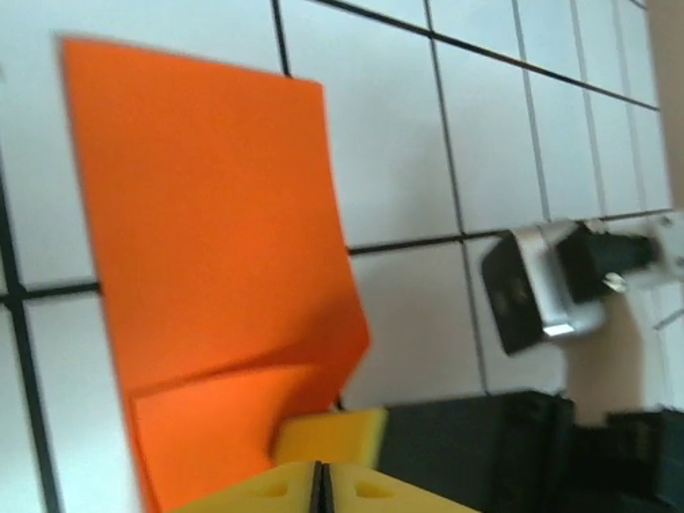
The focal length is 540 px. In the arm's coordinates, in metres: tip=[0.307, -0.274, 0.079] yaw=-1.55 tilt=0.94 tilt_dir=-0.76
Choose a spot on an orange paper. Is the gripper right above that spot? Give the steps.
Orange paper: pixel (239, 325)
Going straight down, the gripper lands at: (139, 444)
Error right in the image ~ 0.031 m
Error up in the image ~ 0.033 m
Image right, in the arm's axes = (cos(yaw), sin(yaw)) = (cos(-1.55), sin(-1.55)) = (0.021, -1.000)
Image up, in the arm's axes = (-sin(yaw), cos(yaw)) = (1.000, 0.021)
Move = error right * image right + error up * image up = 0.031 * (0.021, -1.000) + 0.033 * (1.000, 0.021) = (0.034, -0.030) m
New position = tip + move = (0.307, -0.274) + (0.034, -0.030) = (0.341, -0.304) m
Distance to move = sqrt(0.034**2 + (-0.030)**2) = 0.045 m
Lined up (within 0.02 m)? 0.045 >= 0.02, so no
